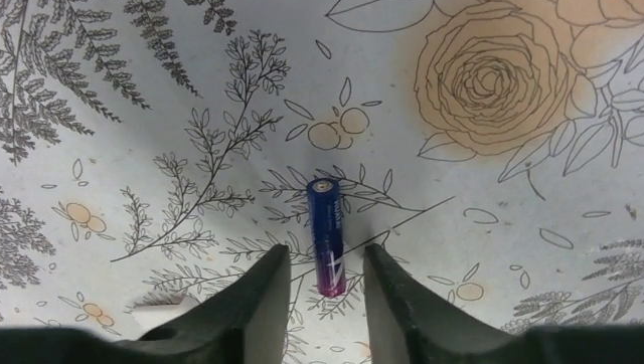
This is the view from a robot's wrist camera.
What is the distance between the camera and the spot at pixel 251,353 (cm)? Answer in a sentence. From the lens, the spot at pixel 251,353 is about 6.9 cm away.
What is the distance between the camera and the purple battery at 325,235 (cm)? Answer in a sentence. From the lens, the purple battery at 325,235 is about 14.4 cm away.
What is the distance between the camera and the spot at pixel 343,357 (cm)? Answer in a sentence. From the lens, the spot at pixel 343,357 is about 18.6 cm away.
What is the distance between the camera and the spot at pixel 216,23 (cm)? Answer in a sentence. From the lens, the spot at pixel 216,23 is about 11.8 cm away.
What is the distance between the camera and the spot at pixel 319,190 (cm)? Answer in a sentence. From the lens, the spot at pixel 319,190 is about 13.6 cm away.
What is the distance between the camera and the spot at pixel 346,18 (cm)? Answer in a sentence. From the lens, the spot at pixel 346,18 is about 11.1 cm away.
